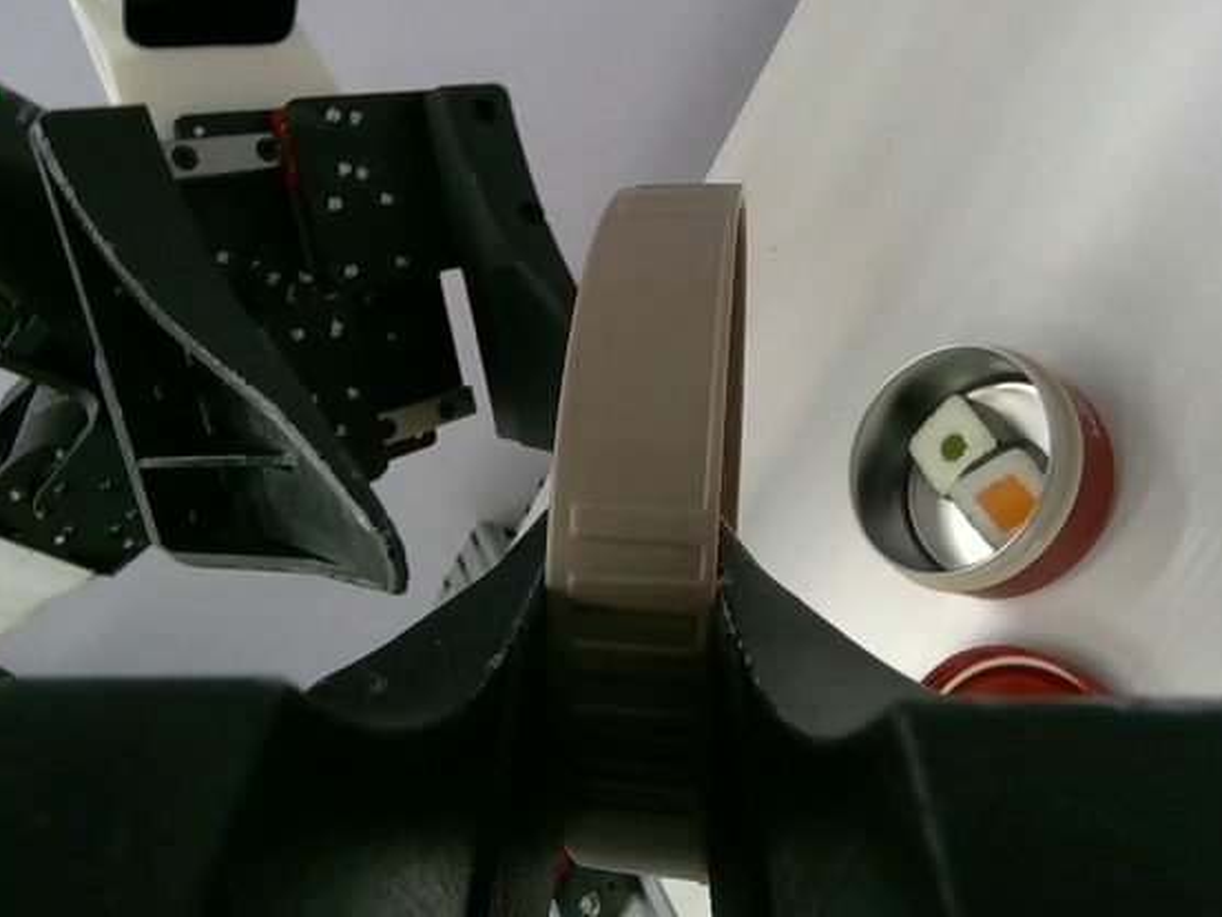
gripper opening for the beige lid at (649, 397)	2.0 cm
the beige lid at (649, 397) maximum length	9.1 cm
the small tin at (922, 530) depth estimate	44.1 cm
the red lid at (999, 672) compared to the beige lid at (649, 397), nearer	the beige lid
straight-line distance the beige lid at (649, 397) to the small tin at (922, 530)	36.9 cm
